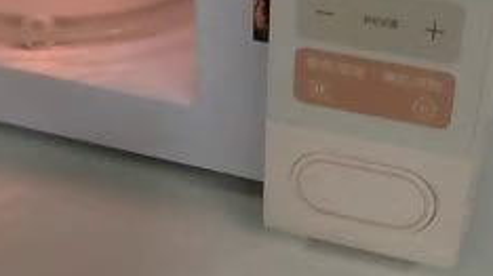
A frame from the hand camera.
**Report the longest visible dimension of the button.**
roughly 5.7cm

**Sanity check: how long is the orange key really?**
roughly 5.8cm

